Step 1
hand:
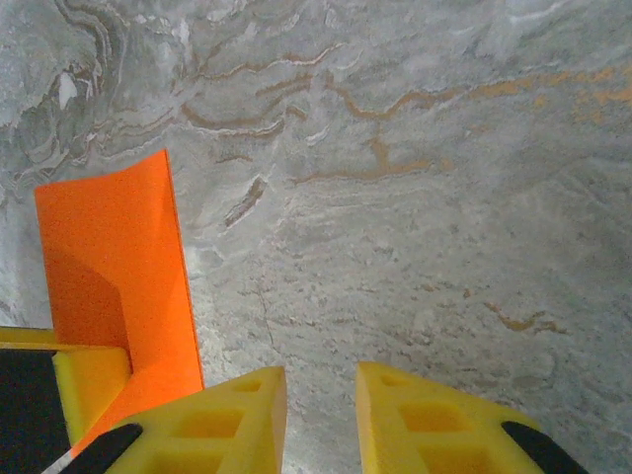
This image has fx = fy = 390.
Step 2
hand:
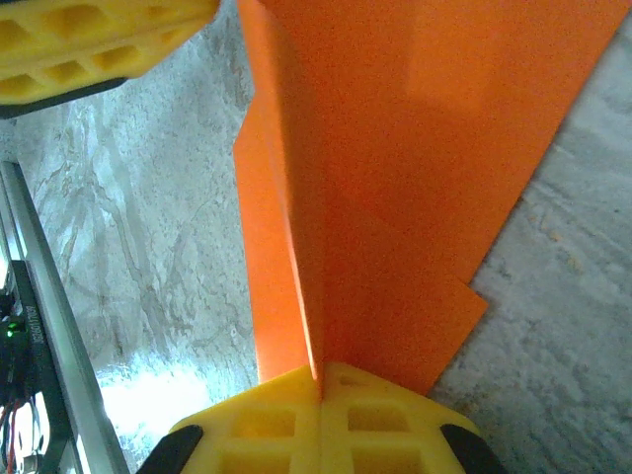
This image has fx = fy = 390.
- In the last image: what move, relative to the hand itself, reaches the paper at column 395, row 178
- Right: 0.7 inches / up: 1.8 inches / forward: 0.7 inches.
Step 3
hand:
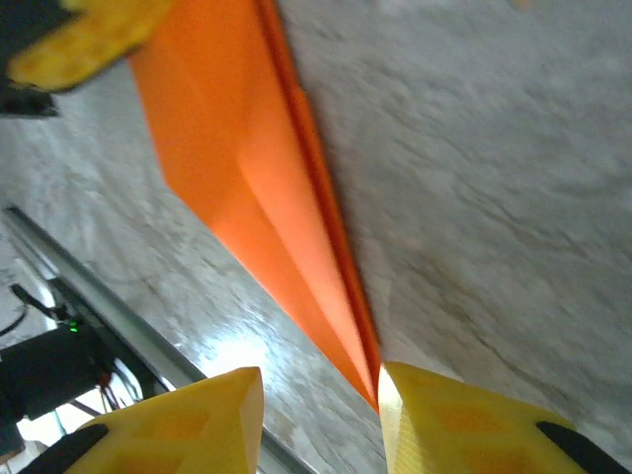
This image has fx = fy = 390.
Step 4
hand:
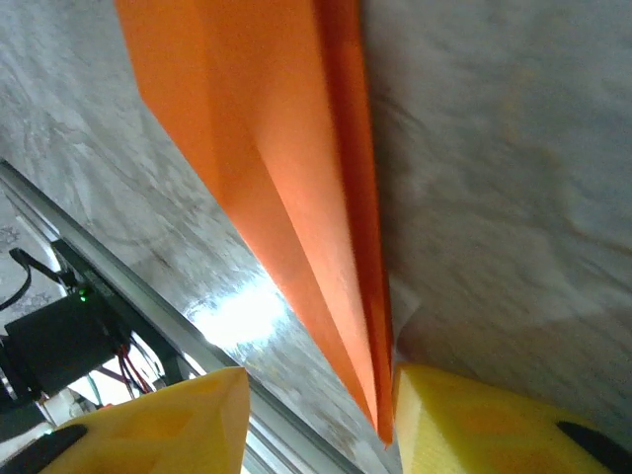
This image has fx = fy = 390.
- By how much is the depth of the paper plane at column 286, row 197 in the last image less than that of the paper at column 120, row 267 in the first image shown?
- 3.3 inches.
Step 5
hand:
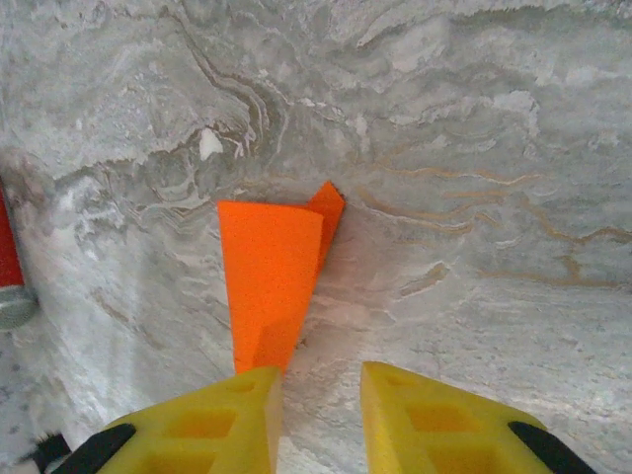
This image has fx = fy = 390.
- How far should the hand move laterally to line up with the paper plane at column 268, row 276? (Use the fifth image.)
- Left: 1.0 inches.
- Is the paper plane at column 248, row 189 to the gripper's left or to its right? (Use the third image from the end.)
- Left.
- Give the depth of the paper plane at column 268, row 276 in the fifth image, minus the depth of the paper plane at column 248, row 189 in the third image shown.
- 2.4 inches.
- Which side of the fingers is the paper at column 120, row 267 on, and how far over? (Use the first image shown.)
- Left: 3.6 inches.
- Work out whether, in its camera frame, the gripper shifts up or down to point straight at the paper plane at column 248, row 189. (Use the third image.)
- Up.
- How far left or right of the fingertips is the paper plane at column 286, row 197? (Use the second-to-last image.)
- Left: 0.3 inches.
